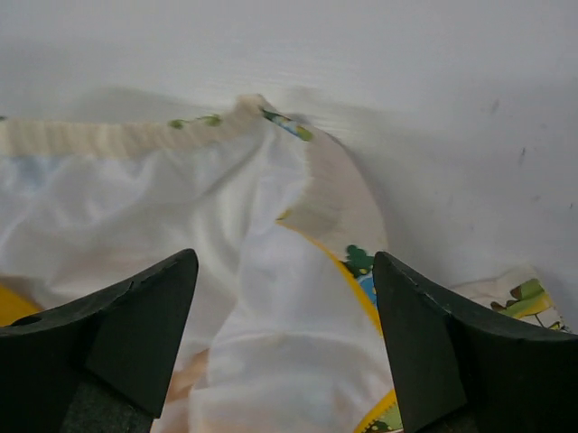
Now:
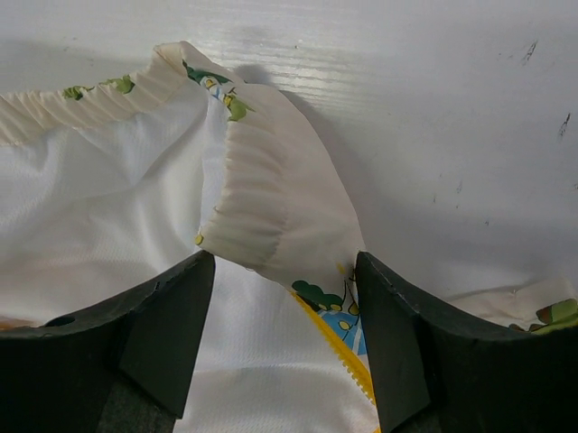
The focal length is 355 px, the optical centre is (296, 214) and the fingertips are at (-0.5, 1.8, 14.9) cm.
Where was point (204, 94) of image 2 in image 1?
[266, 130]
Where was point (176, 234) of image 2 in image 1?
[226, 237]
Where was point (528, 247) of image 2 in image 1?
[504, 246]
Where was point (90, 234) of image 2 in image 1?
[155, 234]
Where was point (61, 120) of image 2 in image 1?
[161, 143]
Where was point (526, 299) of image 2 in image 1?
[503, 283]
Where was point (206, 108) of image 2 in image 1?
[266, 140]
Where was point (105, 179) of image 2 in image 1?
[180, 189]
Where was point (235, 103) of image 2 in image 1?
[306, 132]
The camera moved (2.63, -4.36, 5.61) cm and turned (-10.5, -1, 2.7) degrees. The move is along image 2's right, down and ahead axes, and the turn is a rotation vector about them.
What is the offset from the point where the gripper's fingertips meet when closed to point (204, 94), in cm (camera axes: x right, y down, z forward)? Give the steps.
Match in image 1: (266, 130)
Lens distortion: small
With the camera's turn undone = (266, 130) rotated by (10.5, 1, -2.7) degrees = (265, 59)
Shift in x = 265 - 204 = 61 px
Pixels from centre = 265 - 296 = -31 px
Depth = (focal length * move right - pixels from centre * move ahead) / shift = (355 * 2.63 - (-31) * 5.61) / 61 = (933.65 - (-173.91)) / 61 = 1107.56 / 61 = 18.2 cm
Right of the camera = (x - centre x) * depth / focal length = (204 - 296) * 18.2 / 355 = -4.7 cm
Down from the camera = (y - centre y) * depth / focal length = (94 - 214) * 18.2 / 355 = -6.2 cm
Offset = (right, down, depth) - fingertips = (-4.7, -6.2, 18.2) - (-0.5, 1.8, 14.9) = (-4.2, -8.0, 3.3) cm
Between the fingers? no
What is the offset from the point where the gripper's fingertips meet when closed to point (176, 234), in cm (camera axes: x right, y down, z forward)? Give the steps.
Match in image 1: (226, 237)
Lens distortion: small
With the camera's turn undone = (226, 237) rotated by (10.5, 1, -2.7) degrees = (232, 175)
Shift in y = 175 - 234 = -59 px
Pixels from centre = 175 - 214 = -39 px
Depth = (focal length * move down - pixels from centre * move ahead) / shift = (355 * (-4.36) - (-39) * 5.61) / (-59) = (-1547.8 - (-218.79)) / (-59) = -1329.01 / (-59) = 22.5 cm
Right of the camera = (x - centre x) * depth / focal length = (176 - 296) * 22.5 / 355 = -7.6 cm
Down from the camera = (y - centre y) * depth / focal length = (234 - 214) * 22.5 / 355 = 1.3 cm
Offset = (right, down, depth) - fingertips = (-7.6, 1.3, 22.5) - (-0.5, 1.8, 14.9) = (-7.1, -0.5, 7.6) cm
Between the fingers? no
